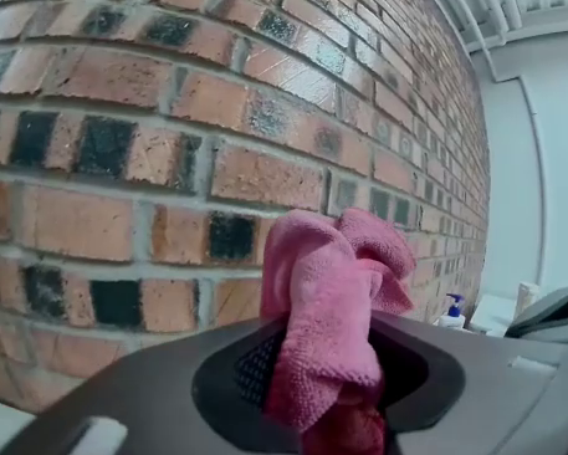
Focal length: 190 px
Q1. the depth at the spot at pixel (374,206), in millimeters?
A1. 244 mm

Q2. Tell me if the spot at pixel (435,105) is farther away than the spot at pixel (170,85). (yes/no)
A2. yes

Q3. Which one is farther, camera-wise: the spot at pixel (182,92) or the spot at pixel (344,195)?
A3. the spot at pixel (344,195)

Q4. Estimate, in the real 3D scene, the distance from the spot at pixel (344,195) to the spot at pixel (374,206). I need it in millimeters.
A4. 61 mm

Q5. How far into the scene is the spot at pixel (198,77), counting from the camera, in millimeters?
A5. 135 mm

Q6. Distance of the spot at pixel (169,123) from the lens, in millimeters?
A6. 134 mm

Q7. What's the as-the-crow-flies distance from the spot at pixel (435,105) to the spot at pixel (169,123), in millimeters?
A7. 560 mm

